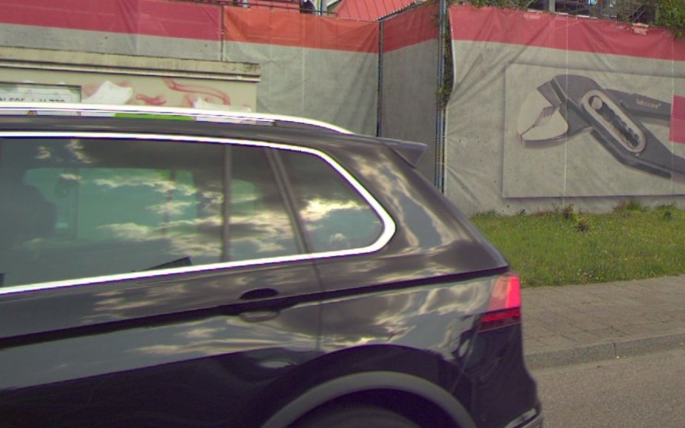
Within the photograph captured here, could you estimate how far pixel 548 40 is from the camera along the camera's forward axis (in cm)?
1446

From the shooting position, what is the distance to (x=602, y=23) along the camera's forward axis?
14806mm

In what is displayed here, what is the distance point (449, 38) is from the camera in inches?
537

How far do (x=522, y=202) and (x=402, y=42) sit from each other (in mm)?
12984

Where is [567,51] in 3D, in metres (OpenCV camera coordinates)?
(4.61, -3.19, 14.64)

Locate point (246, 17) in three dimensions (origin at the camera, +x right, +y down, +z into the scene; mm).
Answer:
(-1953, -3912, 15714)

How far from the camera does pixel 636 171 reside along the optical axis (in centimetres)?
1549

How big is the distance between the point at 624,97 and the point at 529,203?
13.7m

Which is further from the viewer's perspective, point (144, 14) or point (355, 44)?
point (355, 44)

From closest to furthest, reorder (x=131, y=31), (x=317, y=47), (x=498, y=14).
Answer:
(x=498, y=14) < (x=131, y=31) < (x=317, y=47)

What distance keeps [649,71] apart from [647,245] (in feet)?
22.2

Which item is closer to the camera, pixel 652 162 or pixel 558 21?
pixel 558 21

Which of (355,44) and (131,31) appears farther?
(355,44)

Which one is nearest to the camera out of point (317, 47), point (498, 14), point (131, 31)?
point (498, 14)

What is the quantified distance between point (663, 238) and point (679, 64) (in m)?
6.88

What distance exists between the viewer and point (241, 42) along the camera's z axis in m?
15.7

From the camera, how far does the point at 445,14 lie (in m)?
13.6

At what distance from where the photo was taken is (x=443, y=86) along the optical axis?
13.7 meters

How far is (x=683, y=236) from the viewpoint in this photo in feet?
35.7

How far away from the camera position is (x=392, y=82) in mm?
15908

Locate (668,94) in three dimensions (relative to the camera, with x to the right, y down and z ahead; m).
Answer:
(7.24, -2.52, 15.57)

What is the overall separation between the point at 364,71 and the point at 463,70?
336 cm

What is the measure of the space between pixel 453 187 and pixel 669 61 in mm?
14926
